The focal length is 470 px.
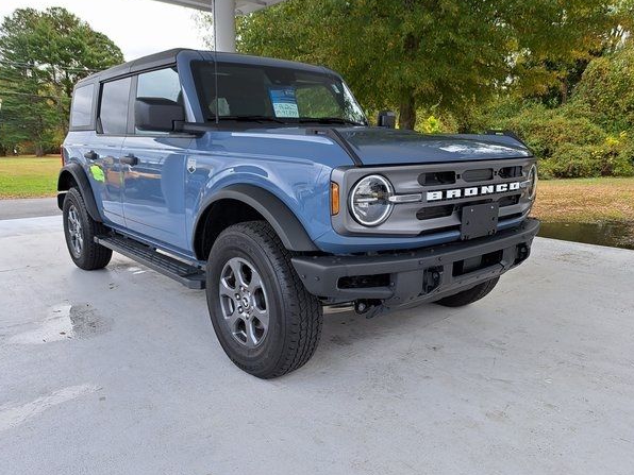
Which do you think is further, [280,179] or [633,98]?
[633,98]

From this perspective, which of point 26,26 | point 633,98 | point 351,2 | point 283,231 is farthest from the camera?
point 26,26

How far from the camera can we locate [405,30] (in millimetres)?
6068

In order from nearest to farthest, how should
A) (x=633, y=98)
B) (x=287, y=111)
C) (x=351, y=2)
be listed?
(x=287, y=111) < (x=351, y=2) < (x=633, y=98)

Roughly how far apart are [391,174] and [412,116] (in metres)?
5.88

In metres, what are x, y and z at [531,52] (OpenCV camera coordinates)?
(3.12, -2.69, 6.89)

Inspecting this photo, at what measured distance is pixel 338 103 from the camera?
12.4 feet

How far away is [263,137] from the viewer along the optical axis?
8.09ft

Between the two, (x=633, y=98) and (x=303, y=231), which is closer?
(x=303, y=231)

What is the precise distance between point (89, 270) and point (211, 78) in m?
2.63

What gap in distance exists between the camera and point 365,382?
2.52 m

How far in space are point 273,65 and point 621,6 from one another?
15.6 m

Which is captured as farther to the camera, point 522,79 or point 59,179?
point 522,79

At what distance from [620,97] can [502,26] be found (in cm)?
1256

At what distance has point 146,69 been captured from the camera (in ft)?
11.5

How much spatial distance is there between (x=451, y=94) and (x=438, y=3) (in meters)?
1.64

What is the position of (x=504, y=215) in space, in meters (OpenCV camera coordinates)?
(1.11, -0.13, 2.79)

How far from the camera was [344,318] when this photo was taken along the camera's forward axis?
11.3 ft

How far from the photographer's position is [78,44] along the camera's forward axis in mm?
38065

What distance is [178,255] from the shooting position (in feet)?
11.0

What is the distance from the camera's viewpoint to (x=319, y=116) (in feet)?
11.6

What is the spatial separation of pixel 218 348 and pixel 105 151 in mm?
2074

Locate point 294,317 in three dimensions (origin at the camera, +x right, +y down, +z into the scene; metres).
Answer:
(-0.11, 0.39, 2.28)
